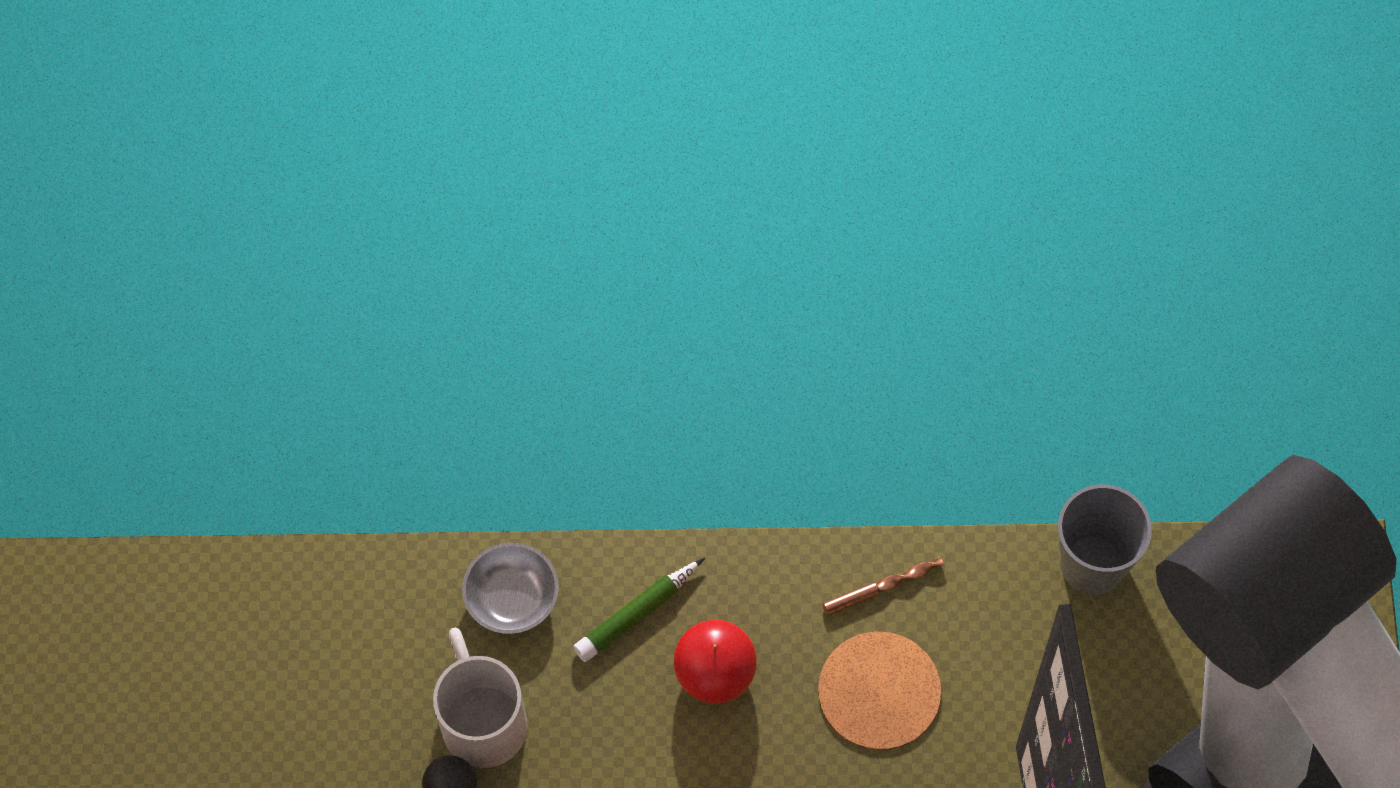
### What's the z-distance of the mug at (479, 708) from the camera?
approx. 2.36 m

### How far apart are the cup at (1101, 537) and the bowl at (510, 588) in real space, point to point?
approx. 0.48 m

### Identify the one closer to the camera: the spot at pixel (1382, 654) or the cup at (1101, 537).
the spot at pixel (1382, 654)

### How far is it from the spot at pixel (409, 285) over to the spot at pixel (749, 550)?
approx. 0.96 m

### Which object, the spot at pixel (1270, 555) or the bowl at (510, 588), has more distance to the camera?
the bowl at (510, 588)

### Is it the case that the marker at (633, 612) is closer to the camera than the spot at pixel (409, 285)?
yep

